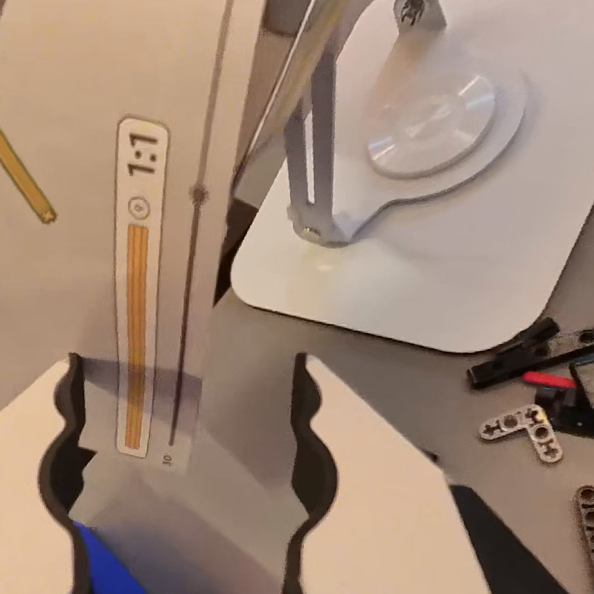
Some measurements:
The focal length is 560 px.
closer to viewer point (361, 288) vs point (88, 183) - Point (88, 183).
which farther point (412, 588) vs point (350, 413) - Point (350, 413).
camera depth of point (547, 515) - 21.9 cm.
